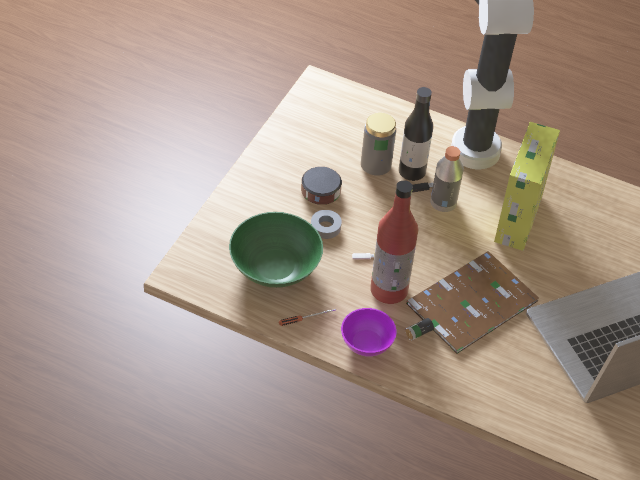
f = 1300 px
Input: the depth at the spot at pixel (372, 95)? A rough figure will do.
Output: 3.0 m
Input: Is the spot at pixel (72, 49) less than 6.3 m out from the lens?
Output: Yep
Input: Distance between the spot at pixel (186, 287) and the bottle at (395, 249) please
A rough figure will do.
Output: 0.4 m
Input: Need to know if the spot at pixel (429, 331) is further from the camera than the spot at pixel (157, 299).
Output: Nope
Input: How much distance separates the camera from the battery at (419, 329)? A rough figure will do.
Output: 2.5 m
